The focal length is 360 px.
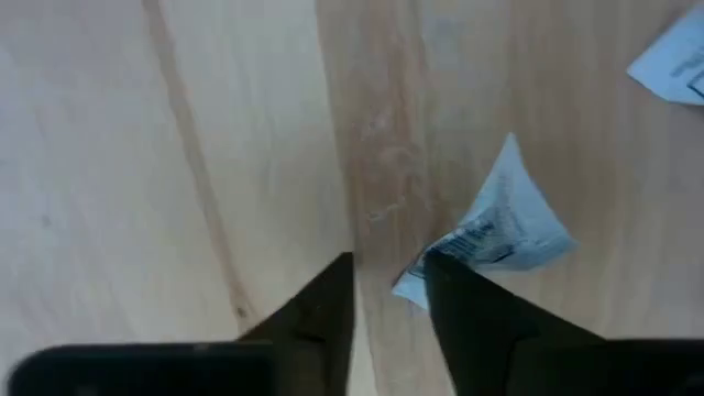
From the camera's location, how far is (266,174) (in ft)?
0.34

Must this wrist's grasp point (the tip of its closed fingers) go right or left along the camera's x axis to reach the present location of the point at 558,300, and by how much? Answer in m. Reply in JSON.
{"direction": "right", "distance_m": 0.051}

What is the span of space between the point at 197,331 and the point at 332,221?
7.2 centimetres

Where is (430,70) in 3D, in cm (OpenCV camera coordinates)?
(1.9, -3.3, 8.9)

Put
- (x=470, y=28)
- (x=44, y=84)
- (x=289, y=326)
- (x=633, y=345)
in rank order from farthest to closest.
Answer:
(x=44, y=84) > (x=470, y=28) > (x=289, y=326) > (x=633, y=345)

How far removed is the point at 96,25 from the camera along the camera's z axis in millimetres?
96

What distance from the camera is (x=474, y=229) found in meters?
0.10

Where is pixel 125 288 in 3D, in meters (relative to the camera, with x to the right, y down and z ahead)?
(-0.084, 0.032, 0.129)

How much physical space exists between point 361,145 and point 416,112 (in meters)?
0.02

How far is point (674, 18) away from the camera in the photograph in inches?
3.08

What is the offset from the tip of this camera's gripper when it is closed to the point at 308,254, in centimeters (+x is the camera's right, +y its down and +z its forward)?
(-2.5, -0.2, 0.4)

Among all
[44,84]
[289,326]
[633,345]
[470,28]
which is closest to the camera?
[633,345]

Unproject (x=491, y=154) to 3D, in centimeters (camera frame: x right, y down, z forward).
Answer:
(3.6, -1.2, 9.4)

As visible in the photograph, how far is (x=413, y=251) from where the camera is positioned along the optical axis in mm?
108

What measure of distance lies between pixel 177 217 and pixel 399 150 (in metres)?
0.07

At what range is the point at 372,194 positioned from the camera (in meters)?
0.10

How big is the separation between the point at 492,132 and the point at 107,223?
0.13 m

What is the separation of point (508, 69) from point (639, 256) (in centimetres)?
6.5

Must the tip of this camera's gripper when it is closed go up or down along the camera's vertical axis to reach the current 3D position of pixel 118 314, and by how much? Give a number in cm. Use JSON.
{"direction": "down", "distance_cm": 2.4}

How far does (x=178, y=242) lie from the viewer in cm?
11.9

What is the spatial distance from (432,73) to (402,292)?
66mm

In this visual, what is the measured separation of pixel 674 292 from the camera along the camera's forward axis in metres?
0.10

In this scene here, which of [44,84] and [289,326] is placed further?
[44,84]

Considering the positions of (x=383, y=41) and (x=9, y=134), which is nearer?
(x=383, y=41)

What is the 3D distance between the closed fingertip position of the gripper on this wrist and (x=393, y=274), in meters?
0.005

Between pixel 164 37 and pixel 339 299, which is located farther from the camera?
pixel 164 37

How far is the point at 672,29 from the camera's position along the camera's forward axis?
79 mm
